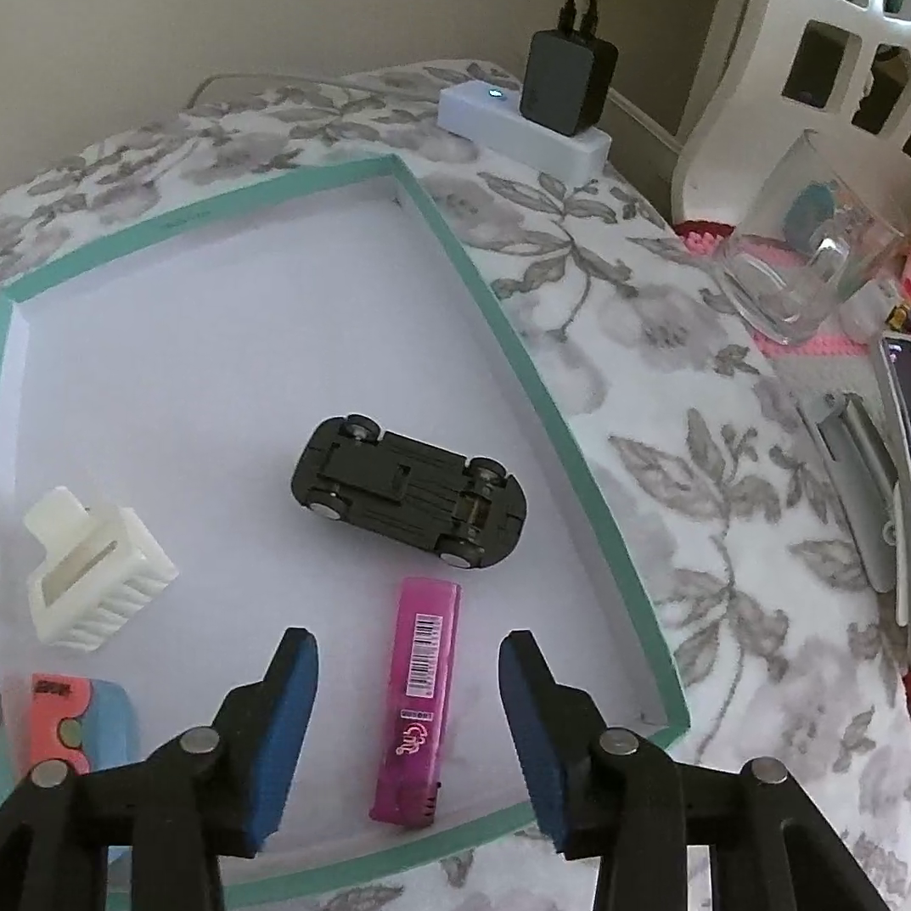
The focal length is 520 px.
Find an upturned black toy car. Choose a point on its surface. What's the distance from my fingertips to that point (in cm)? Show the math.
Where the fingertips would meet: pixel (407, 649), depth ≈ 12.9 cm
Upturned black toy car: pixel (407, 489), depth ≈ 16.2 cm
Ahead = object depth - fingertip depth = 16.2 - 12.9 = 3.3 cm
Right of the fingertips ≈ 0.0 cm
Down from the fingertips ≈ -4.1 cm
Total distance = √(ahead² + right² + down²) = √(3.3² + 0.0² + (-4.1)²) = 5.3 cm
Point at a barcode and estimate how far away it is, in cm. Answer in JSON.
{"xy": [421, 688], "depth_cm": 15.2}
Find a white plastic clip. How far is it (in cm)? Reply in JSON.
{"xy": [98, 578], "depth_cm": 14.6}
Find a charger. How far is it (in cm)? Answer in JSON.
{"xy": [565, 81], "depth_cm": 21.5}
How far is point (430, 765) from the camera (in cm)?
14.4
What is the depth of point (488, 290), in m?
0.19
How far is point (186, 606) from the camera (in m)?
0.17
